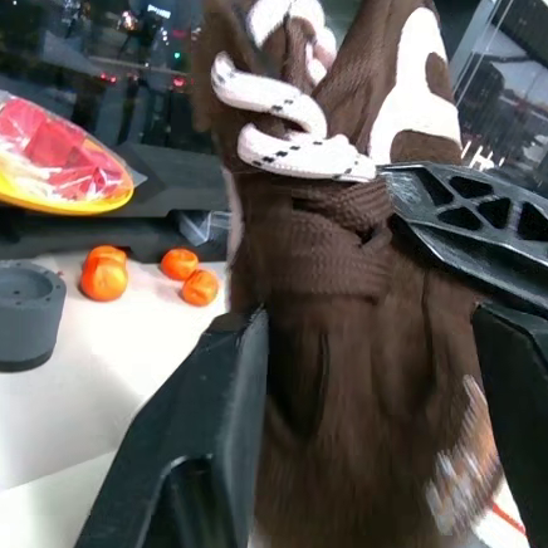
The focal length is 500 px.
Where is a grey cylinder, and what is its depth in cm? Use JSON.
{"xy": [13, 314], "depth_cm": 32.6}
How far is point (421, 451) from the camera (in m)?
0.103
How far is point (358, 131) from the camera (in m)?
0.110
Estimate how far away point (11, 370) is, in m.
0.348
